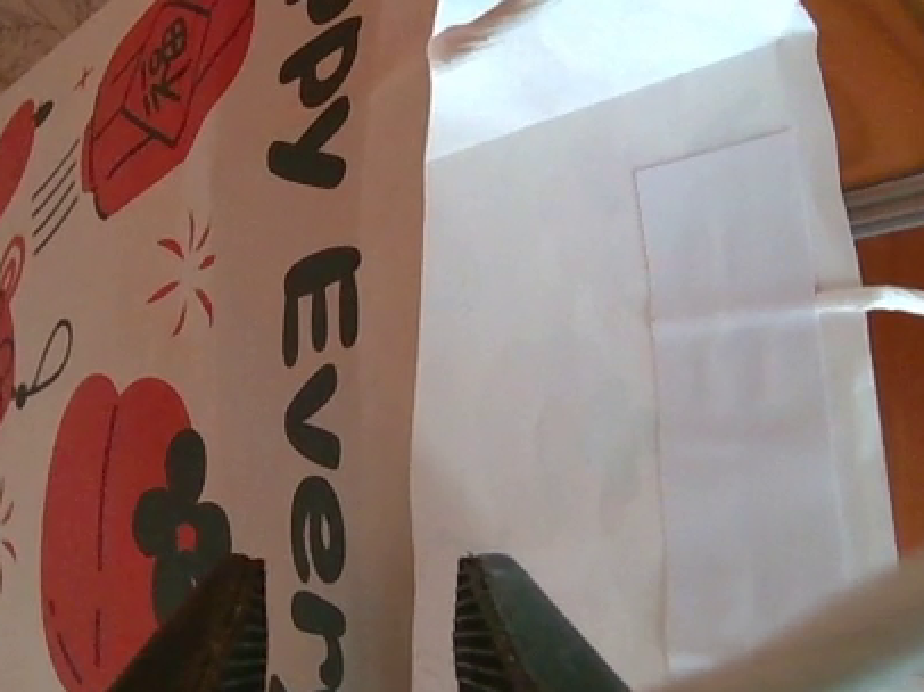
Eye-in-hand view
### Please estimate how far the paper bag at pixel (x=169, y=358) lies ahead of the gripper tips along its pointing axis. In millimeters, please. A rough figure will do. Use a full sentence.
The along-axis distance from the fingertips to the paper bag at pixel (x=169, y=358) works out to 51 millimetres.

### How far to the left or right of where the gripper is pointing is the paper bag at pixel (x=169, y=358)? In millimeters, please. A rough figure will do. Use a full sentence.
The left-right offset of the paper bag at pixel (x=169, y=358) with respect to the end effector is 31 millimetres to the left.

